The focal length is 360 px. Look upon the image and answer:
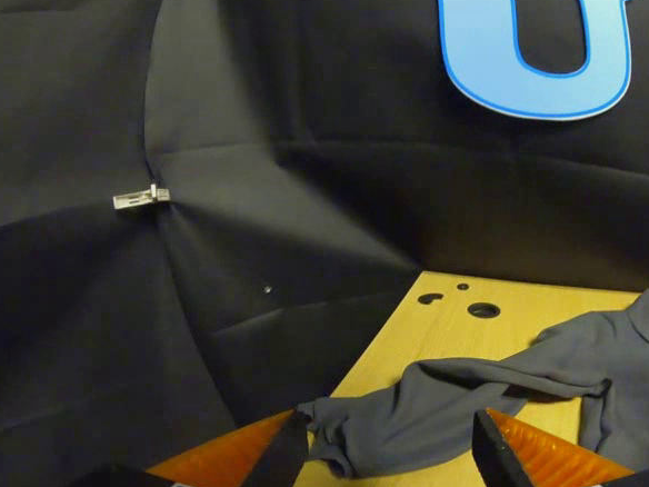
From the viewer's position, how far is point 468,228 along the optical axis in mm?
583

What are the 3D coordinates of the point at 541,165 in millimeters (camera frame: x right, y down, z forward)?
(321, -141, 452)

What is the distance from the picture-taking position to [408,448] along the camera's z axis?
0.876 ft

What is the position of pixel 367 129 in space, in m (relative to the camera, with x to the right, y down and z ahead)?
(0.064, -0.213, 0.555)

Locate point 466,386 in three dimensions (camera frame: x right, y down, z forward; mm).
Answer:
(151, 180, 340)

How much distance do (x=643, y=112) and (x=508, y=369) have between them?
0.460m

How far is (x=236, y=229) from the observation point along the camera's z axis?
0.629 metres

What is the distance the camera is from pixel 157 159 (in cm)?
55.8

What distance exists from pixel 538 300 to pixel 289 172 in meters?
0.517

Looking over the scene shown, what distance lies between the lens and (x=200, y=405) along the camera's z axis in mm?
616

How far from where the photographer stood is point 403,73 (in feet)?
1.570

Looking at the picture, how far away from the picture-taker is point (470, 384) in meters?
0.341

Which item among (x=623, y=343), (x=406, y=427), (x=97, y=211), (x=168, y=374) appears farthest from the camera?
(x=168, y=374)

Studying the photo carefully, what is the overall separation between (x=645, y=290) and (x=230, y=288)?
76.4 cm

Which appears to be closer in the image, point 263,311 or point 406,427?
point 406,427

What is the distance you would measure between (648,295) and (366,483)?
574 millimetres

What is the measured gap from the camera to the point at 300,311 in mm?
692

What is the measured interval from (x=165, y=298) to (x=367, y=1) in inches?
25.78

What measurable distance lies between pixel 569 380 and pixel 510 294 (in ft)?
0.911

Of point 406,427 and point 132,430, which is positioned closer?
point 406,427

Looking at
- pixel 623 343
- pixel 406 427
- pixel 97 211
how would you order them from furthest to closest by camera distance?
pixel 97 211
pixel 623 343
pixel 406 427

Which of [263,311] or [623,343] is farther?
[263,311]

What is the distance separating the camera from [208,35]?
20.96 inches
